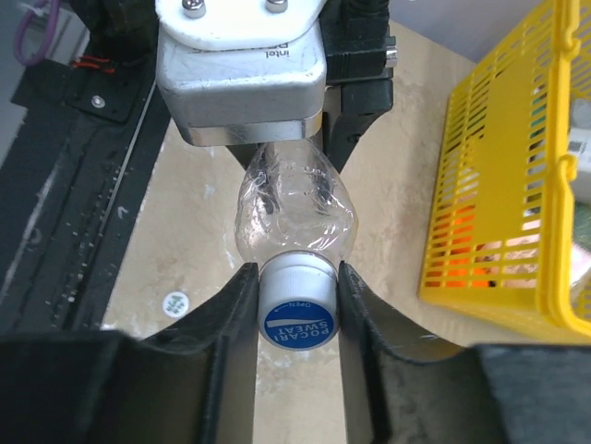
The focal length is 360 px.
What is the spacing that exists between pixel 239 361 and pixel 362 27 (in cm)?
9.0

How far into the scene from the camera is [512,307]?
0.359 meters

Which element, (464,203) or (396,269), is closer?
(464,203)

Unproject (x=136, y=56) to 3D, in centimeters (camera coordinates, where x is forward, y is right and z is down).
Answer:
(44.0, -20.4, -20.9)

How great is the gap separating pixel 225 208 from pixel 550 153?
14.33 inches

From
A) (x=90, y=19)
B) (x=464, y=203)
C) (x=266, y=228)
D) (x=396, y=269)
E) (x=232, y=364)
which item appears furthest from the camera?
(x=396, y=269)

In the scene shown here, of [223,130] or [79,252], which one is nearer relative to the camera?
[223,130]

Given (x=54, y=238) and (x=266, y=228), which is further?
(x=54, y=238)

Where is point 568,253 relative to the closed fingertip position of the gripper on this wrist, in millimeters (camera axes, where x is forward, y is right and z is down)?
(162, 232, 5)

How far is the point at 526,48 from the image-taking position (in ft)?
1.518

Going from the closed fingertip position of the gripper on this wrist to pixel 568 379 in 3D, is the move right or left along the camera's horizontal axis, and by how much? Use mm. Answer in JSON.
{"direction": "right", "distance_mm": 25}

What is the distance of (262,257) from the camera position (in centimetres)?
14.9

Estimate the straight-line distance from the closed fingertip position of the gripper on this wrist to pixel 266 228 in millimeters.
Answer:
22

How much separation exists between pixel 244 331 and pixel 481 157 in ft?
1.567

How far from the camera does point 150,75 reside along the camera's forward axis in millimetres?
460

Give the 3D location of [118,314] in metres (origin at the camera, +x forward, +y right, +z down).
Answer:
(0.399, -0.204, 0.095)

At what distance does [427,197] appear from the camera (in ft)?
1.904

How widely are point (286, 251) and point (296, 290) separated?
0.070 feet

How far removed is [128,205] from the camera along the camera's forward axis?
1.400 ft

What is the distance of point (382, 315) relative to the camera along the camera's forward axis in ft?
0.297

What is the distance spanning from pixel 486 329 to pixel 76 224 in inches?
23.19

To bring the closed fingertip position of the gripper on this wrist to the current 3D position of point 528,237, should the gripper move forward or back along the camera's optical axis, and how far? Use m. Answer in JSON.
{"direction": "forward", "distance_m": 0.215}

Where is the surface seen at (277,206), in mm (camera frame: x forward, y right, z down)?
(150, -10, -9)

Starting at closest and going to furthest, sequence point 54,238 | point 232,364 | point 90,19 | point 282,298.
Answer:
point 232,364 → point 282,298 → point 90,19 → point 54,238

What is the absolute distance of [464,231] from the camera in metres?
0.472

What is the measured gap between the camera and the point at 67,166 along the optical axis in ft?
1.332

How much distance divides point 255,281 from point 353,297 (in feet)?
0.119
